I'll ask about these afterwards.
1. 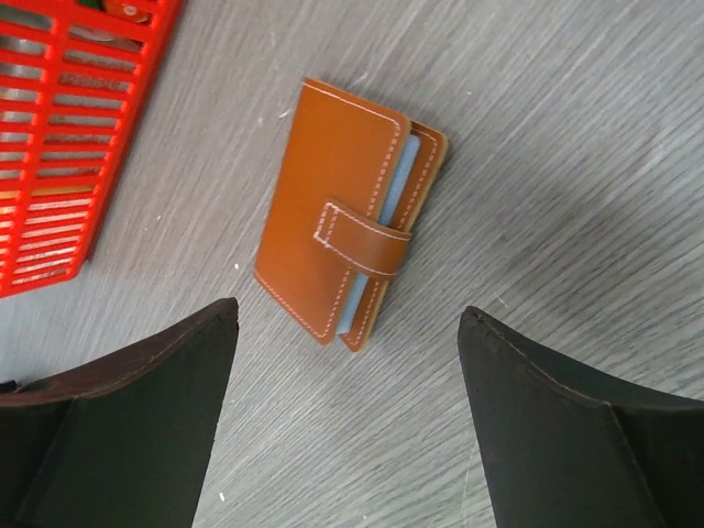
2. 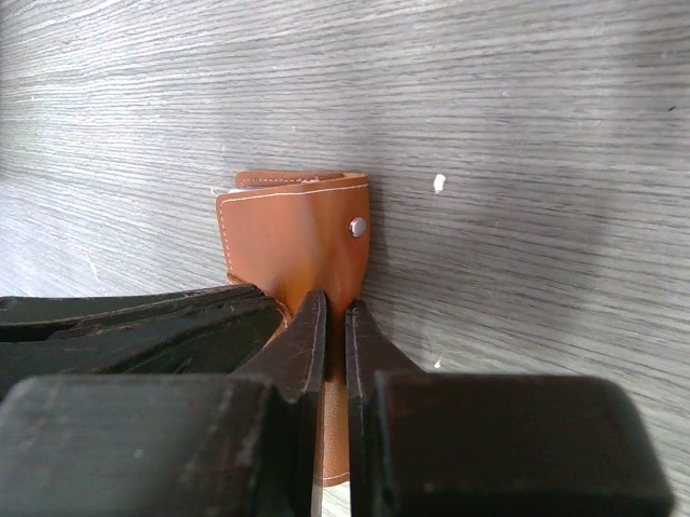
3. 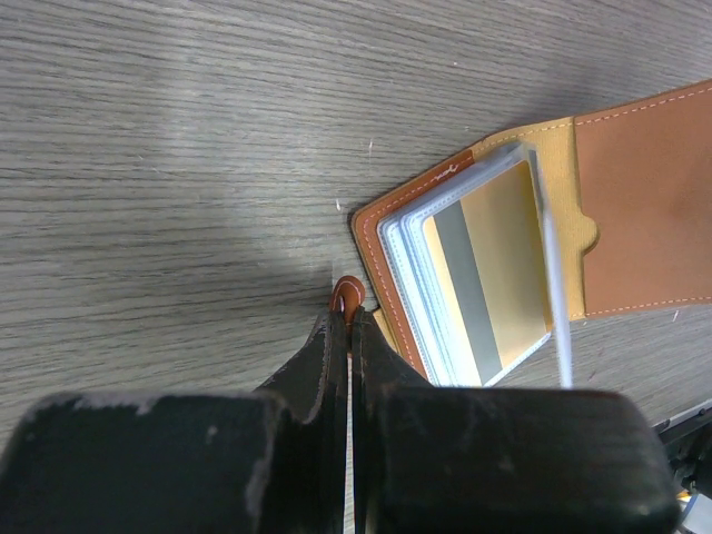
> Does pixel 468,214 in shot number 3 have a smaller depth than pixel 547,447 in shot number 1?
No.
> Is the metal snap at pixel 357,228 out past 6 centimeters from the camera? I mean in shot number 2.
Yes.
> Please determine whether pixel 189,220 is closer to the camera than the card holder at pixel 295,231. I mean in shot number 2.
No.
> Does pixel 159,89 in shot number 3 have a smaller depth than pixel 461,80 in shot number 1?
Yes.
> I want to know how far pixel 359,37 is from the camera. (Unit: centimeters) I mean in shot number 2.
13.2 centimeters.
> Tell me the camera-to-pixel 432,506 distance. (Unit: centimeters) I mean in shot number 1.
19.6 centimeters.
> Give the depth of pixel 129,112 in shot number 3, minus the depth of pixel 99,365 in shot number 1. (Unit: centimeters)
2.0 centimeters.
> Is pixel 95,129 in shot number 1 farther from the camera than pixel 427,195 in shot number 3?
Yes.
